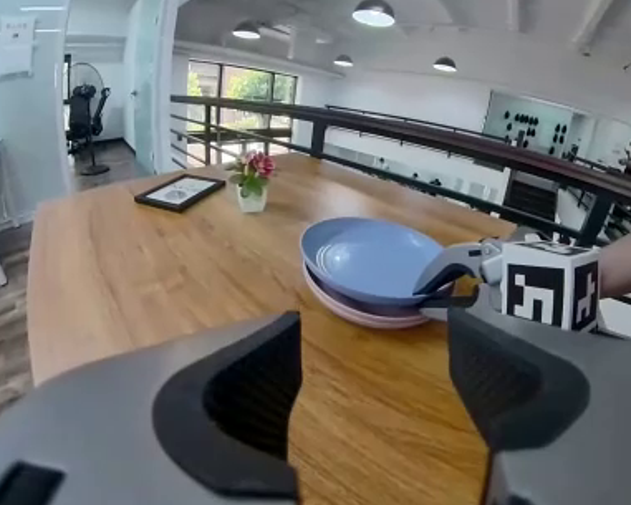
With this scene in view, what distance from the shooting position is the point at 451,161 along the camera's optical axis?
4863mm

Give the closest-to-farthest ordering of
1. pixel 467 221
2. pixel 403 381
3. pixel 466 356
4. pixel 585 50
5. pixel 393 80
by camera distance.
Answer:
pixel 466 356 < pixel 403 381 < pixel 467 221 < pixel 585 50 < pixel 393 80

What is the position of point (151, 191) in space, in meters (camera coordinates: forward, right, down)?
(0.614, -0.435, -0.139)

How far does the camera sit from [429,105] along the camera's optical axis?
4.88 metres

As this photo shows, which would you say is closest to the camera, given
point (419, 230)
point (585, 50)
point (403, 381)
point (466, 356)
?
point (466, 356)

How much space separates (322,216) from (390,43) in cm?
643.5

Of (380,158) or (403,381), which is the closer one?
(403,381)

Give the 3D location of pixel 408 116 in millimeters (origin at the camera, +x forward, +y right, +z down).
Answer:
(5361, 2267, -3409)

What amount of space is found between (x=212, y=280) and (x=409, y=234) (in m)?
0.34

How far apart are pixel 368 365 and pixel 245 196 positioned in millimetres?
410

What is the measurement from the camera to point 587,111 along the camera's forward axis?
266.9cm

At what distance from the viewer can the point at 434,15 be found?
3.14 metres

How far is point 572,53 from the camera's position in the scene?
2230mm

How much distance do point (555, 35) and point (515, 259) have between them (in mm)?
6415

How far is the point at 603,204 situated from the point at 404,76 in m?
6.12

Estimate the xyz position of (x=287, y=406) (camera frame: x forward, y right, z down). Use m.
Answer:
(0.089, -0.012, 0.056)

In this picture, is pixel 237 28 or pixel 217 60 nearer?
pixel 237 28

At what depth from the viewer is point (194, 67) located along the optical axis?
13.617 ft

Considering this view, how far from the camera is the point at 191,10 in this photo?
3220mm

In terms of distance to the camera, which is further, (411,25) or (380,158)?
(380,158)

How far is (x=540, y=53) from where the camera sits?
2665mm

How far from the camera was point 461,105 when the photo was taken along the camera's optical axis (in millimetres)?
4472

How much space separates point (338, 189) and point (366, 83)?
639.4 centimetres
